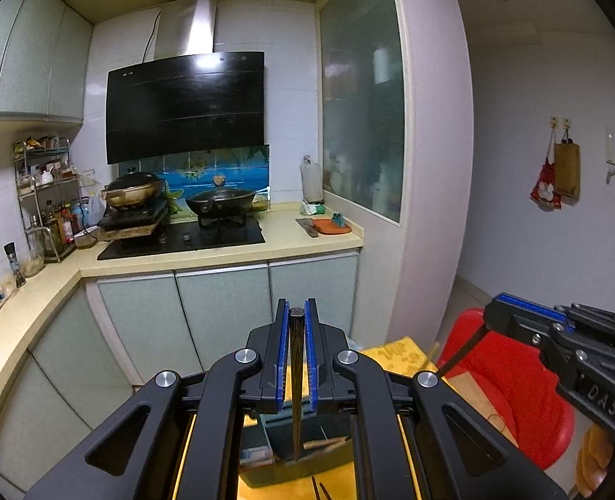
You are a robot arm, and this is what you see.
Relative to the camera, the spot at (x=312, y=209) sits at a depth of 135.2 centimeters.
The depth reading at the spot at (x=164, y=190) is 121.0 centimeters.
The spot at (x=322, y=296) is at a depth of 108.6 centimeters.
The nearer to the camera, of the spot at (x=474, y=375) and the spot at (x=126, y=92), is the spot at (x=474, y=375).
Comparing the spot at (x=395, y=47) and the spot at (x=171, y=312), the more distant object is the spot at (x=171, y=312).
